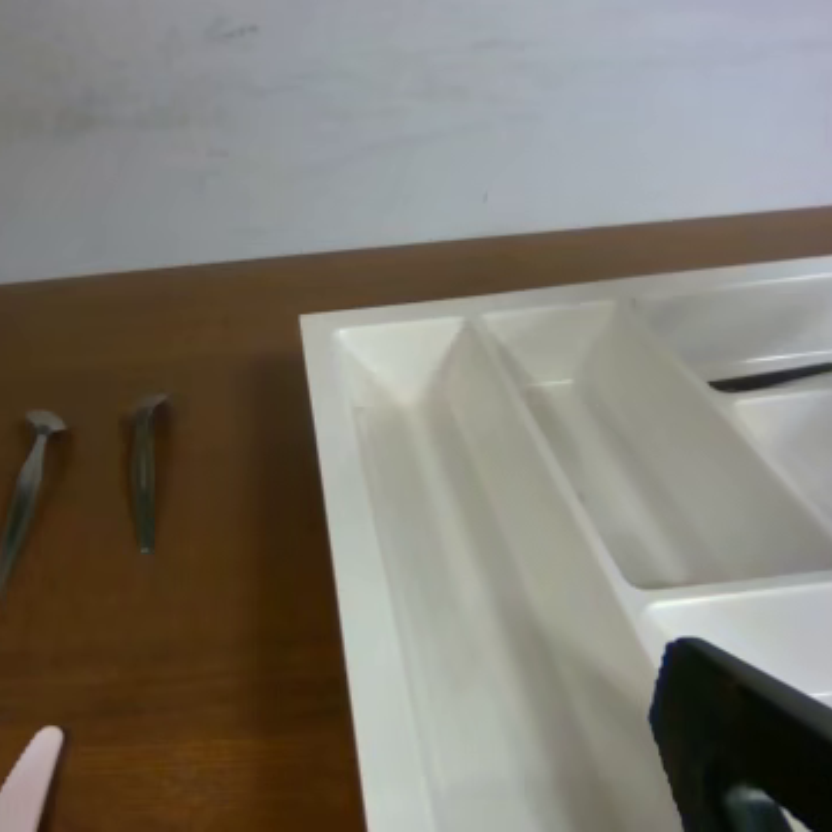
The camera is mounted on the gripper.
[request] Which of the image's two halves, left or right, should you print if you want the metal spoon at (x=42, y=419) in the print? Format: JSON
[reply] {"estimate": "left"}
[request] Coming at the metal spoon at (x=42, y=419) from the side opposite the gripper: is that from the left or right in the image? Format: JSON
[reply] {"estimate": "left"}
